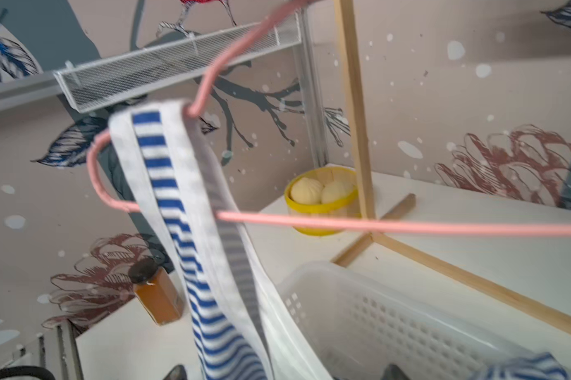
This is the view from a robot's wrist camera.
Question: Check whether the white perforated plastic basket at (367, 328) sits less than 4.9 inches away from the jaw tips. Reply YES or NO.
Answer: NO

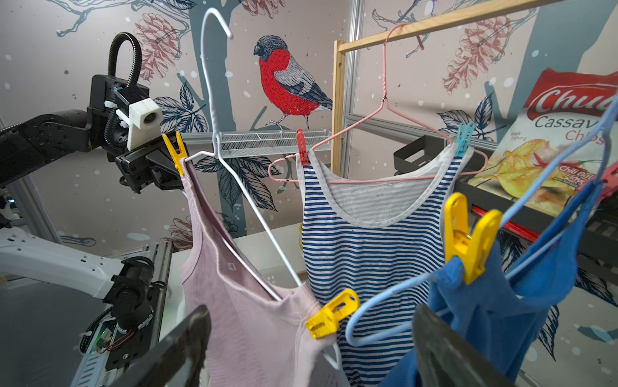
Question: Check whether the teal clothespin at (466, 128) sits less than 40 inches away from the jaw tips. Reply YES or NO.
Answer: YES

